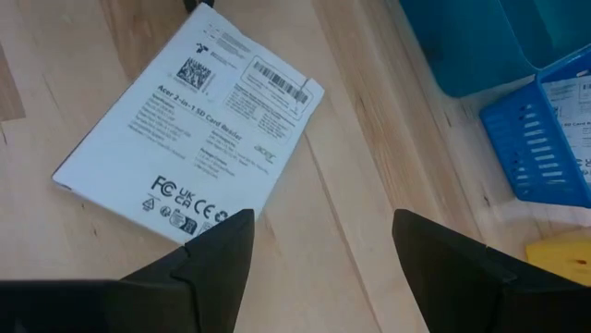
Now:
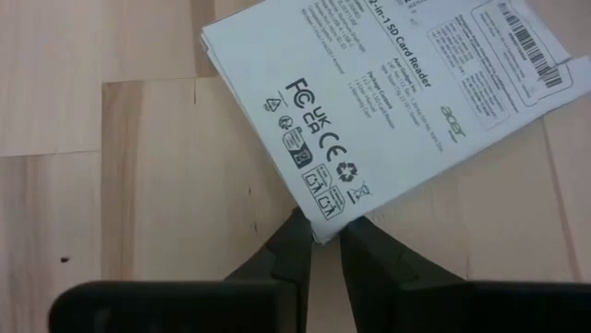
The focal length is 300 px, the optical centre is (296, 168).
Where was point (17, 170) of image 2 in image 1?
out of view
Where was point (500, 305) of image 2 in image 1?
on the gripper
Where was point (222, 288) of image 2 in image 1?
on the gripper
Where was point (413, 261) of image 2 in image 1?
on the gripper
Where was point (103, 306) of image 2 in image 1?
on the gripper
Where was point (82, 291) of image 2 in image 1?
on the gripper
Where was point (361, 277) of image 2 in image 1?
on the gripper
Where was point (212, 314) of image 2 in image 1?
on the gripper
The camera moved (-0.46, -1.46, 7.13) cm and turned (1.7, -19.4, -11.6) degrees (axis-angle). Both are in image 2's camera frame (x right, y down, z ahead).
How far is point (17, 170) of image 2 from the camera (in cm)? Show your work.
Match in image 1: out of view, so can't triangulate
Estimated depth ≈ 8.3 cm
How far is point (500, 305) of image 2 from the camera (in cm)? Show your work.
Match in image 1: it moves with the camera, so can't triangulate
Estimated depth ≈ 3.5 cm
